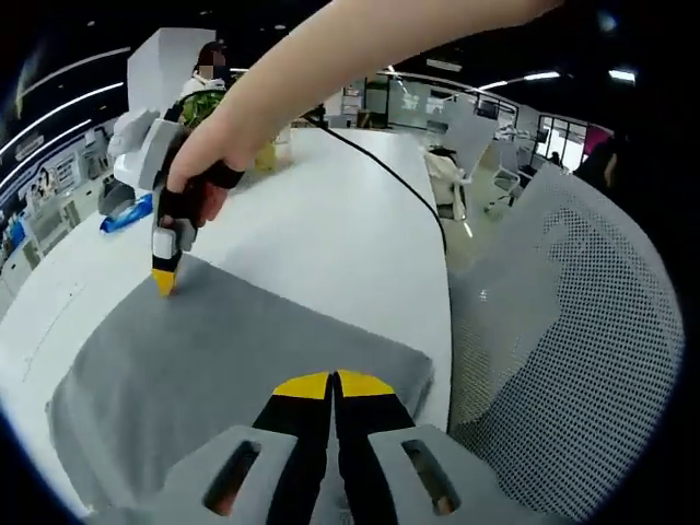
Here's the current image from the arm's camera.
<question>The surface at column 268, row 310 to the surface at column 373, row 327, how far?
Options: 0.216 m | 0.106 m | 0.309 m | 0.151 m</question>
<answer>0.106 m</answer>
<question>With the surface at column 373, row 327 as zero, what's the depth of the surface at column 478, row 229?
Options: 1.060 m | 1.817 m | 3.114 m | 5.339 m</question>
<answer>1.817 m</answer>
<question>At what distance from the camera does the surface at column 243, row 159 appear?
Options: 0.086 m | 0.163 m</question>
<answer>0.163 m</answer>
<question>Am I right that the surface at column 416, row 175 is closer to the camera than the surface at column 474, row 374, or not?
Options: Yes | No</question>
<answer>No</answer>
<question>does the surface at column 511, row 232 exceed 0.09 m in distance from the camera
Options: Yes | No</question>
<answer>Yes</answer>
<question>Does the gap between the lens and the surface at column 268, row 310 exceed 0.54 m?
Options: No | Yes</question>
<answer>No</answer>
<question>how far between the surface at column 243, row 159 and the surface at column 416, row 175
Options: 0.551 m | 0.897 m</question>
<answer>0.551 m</answer>
